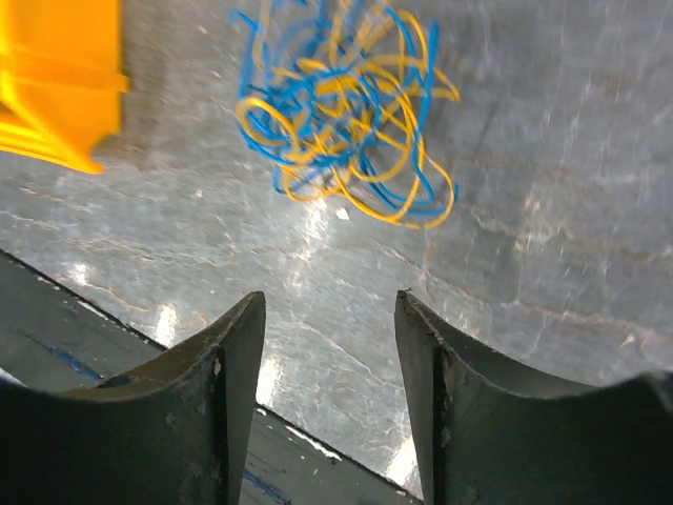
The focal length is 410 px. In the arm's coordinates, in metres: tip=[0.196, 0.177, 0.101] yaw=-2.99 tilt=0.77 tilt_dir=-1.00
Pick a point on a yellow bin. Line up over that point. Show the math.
Yellow bin: at (61, 81)
Where the gripper would land: (387, 256)
Error right in the image ≈ -0.167 m
Error up in the image ≈ 0.097 m
Image right, in the arm's axes = (cos(yaw), sin(yaw)) = (cos(-2.99), sin(-2.99)) = (-0.989, -0.151)
Image up, in the arm's axes = (-sin(yaw), cos(yaw)) = (0.151, -0.989)
Move = error right × image right + error up × image up = -0.167 × (-0.989, -0.151) + 0.097 × (0.151, -0.989) = (0.180, -0.071) m
Target = tip + move = (0.196, 0.177) + (0.180, -0.071) = (0.376, 0.106) m
Distance to move = √(0.180² + (-0.071)²) = 0.193 m
Lined up before moving (within 0.02 m)? 0.193 ≥ 0.02, so no
